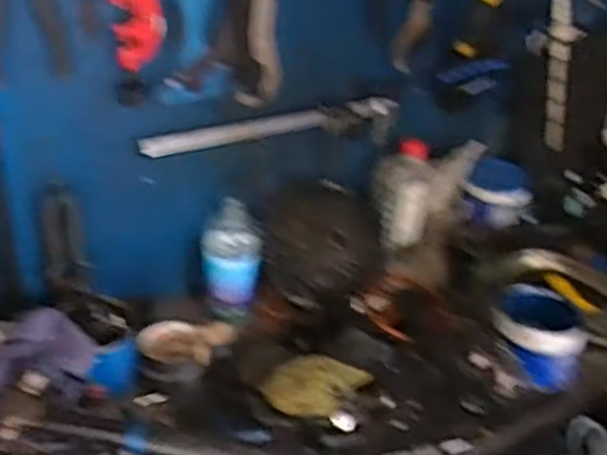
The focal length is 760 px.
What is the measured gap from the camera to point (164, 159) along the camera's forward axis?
0.962 meters

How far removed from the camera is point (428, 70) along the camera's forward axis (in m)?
1.147

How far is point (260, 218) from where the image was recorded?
106.7cm

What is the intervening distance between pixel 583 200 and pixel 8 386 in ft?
3.139

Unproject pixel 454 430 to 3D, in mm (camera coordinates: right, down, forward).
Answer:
(174, 236, 928)

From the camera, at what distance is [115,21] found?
839mm

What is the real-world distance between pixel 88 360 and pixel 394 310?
1.399 ft

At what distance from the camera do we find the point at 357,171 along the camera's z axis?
45.16 inches

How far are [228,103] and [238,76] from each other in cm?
3.6

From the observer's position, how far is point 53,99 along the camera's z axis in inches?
33.26

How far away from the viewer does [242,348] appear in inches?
40.03

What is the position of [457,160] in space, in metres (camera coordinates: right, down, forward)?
(0.248, -0.110, 1.259)

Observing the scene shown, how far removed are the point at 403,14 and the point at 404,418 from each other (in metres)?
0.555

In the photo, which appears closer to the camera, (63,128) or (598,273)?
(63,128)

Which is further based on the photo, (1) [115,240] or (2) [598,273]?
(2) [598,273]

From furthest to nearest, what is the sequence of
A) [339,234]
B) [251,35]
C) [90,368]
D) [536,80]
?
[536,80]
[339,234]
[251,35]
[90,368]

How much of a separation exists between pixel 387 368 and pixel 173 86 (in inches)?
17.66

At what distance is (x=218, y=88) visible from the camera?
96.0cm

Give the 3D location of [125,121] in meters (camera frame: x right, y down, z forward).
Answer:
(-0.216, -0.128, 0.903)

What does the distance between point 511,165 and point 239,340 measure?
59.5 centimetres

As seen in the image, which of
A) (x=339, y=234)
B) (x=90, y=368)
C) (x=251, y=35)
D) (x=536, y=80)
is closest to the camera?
(x=90, y=368)

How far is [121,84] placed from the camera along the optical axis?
2.877 feet

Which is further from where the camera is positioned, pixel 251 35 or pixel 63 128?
pixel 251 35
